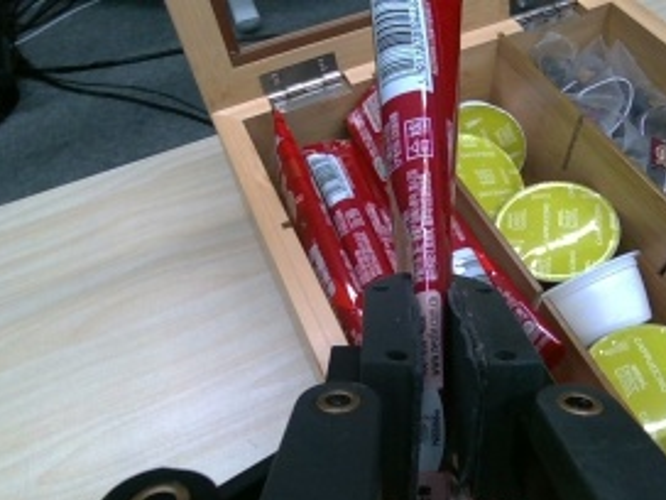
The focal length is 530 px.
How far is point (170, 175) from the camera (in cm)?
32.9
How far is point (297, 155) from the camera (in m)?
0.221
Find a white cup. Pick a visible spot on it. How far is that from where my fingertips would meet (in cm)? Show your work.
Where the fingertips would meet: pixel (427, 329), depth: about 11.4 cm
White cup: pixel (601, 300), depth: about 21.0 cm
Forward = object depth - fingertip depth = 21.0 - 11.4 = 9.6 cm
Right of the fingertips: about 7.7 cm
Down from the fingertips: about -0.5 cm
Total distance = sqrt(forward^2 + right^2 + down^2) = sqrt(9.6^2 + 7.7^2 + (-0.5)^2) = 12.3 cm
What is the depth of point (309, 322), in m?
0.183
